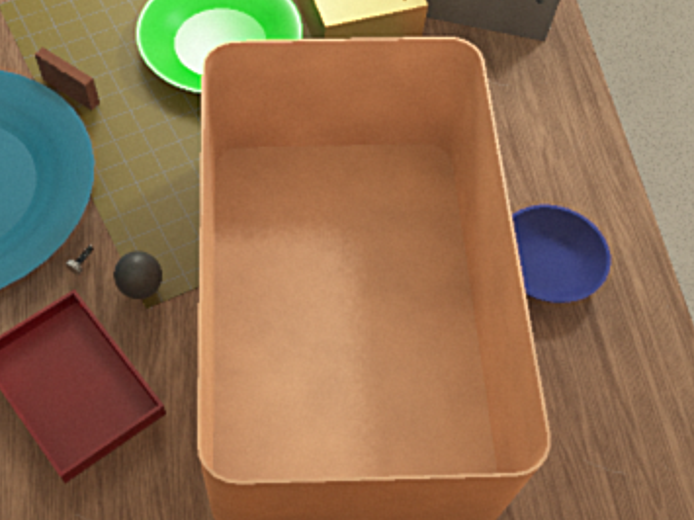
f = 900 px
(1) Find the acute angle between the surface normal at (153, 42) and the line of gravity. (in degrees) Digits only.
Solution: 27
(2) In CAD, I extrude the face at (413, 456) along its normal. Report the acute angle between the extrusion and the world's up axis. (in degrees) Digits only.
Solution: 0
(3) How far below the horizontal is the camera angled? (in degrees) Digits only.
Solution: 58
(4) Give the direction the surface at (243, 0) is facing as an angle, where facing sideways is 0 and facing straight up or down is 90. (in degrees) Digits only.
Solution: 64
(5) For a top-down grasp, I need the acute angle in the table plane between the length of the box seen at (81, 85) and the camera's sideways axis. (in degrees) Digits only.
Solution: 35
